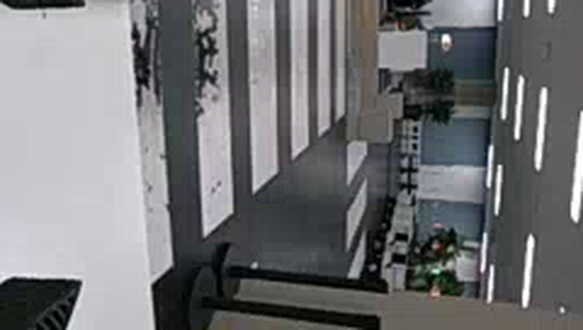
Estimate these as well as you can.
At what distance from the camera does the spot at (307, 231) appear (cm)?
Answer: 488
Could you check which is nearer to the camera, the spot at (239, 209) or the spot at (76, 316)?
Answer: spot at (76, 316)
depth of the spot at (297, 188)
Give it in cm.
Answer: 440
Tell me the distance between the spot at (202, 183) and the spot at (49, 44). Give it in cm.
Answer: 214
